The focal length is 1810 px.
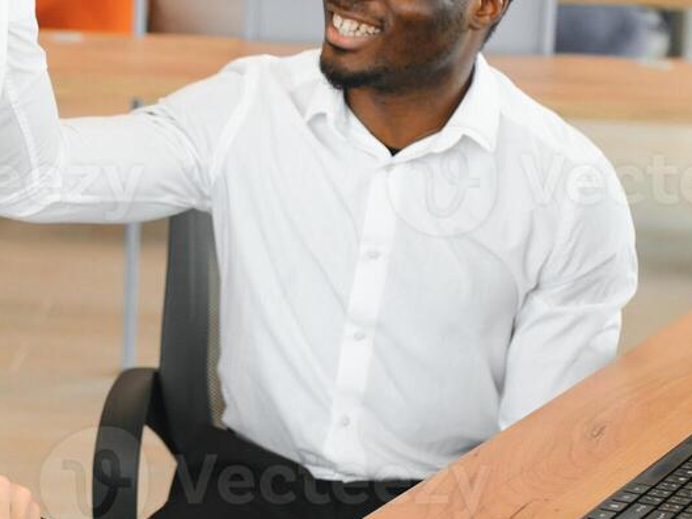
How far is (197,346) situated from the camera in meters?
1.94

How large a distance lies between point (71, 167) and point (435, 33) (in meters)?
0.43

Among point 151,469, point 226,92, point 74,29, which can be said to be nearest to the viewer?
point 226,92

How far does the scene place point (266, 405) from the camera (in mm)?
1905

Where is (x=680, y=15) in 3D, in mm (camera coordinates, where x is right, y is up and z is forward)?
(1471, 1080, 8129)

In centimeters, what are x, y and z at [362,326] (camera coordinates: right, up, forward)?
(2, -7, 187)

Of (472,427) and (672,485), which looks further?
(472,427)

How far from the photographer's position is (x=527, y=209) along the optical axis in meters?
1.89

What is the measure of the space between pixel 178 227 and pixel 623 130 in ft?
16.3

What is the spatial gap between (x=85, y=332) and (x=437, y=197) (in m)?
2.31

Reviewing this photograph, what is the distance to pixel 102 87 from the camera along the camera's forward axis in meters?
3.21

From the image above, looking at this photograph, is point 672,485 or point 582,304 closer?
point 672,485

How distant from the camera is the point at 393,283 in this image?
188 centimetres

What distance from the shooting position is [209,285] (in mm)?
1944

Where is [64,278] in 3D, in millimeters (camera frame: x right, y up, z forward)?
(-712, -49, 4551)

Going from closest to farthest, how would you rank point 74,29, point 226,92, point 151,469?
1. point 226,92
2. point 151,469
3. point 74,29

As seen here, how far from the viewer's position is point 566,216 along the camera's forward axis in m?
1.89

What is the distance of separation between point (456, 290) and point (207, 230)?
0.91 feet

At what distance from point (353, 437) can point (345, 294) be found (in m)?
0.15

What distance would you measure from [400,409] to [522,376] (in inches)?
5.1

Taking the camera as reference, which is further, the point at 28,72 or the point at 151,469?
the point at 151,469

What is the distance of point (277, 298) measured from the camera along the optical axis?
1.91 meters

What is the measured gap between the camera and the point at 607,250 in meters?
1.90
